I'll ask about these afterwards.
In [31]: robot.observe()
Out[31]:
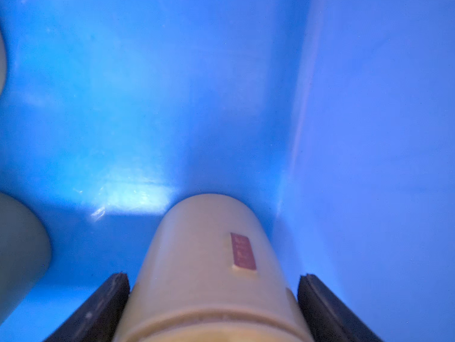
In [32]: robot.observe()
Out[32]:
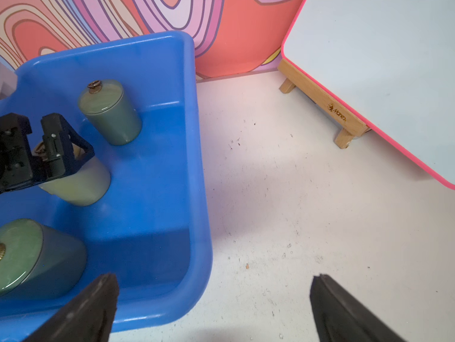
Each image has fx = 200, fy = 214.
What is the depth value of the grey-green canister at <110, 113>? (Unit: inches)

13.3 inches

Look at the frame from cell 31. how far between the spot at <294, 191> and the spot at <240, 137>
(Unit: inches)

1.9 inches

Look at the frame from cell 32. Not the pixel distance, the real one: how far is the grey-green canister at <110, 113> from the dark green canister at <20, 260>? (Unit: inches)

8.9 inches

